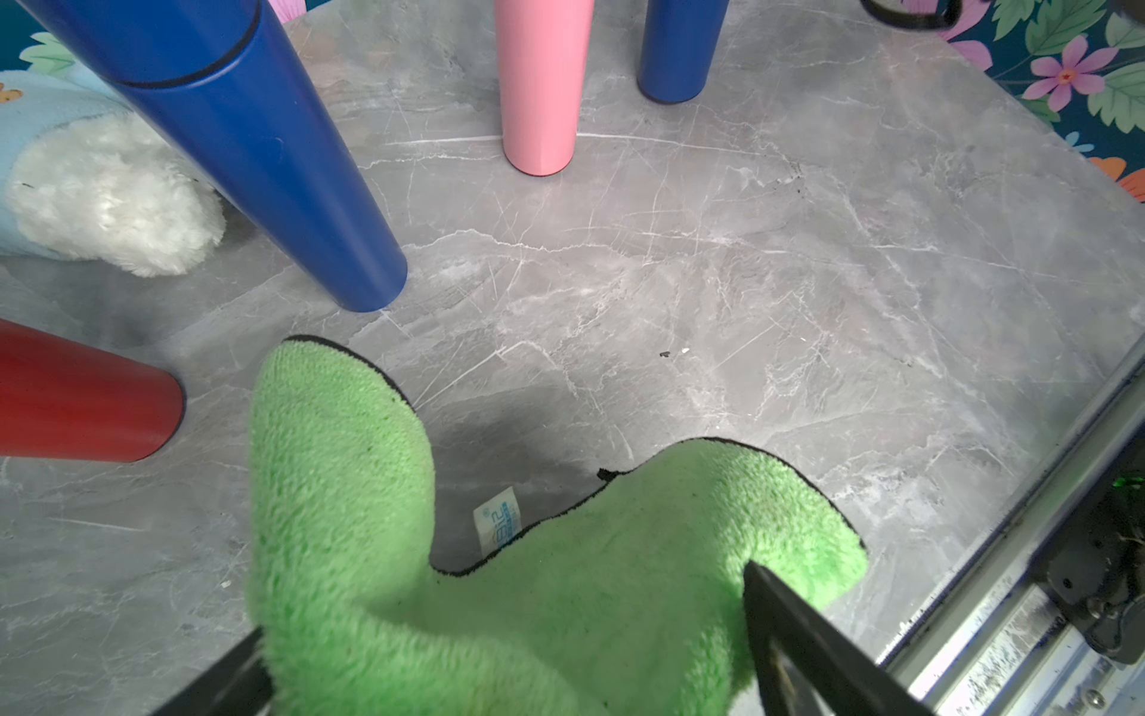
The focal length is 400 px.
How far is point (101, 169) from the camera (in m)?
0.207
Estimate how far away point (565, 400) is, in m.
0.307
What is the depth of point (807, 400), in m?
0.316
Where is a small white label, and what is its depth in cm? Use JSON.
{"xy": [498, 520], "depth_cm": 28.2}
